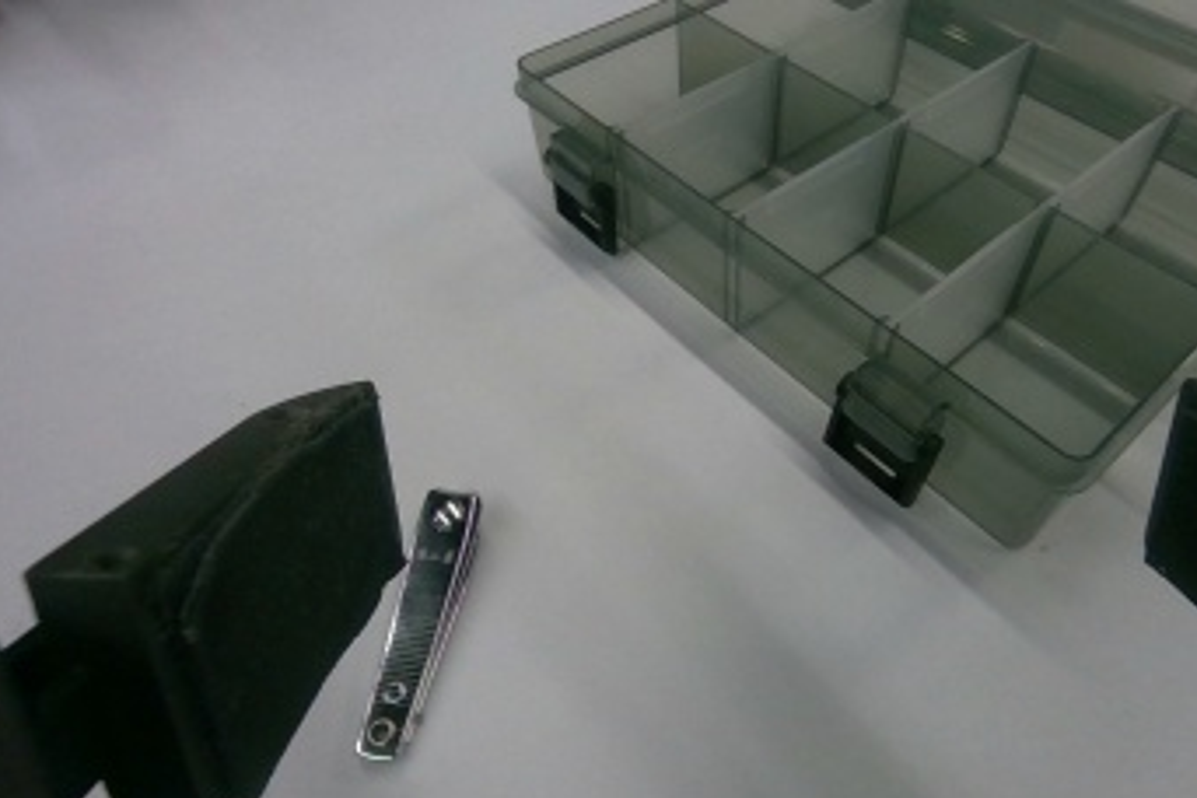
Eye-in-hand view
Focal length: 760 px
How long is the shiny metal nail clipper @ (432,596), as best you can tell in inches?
2 in
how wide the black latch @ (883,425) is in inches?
1 in
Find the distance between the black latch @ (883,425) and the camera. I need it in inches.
7 in
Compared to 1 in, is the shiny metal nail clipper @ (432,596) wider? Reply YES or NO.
NO
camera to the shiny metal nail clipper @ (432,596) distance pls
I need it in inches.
6 in
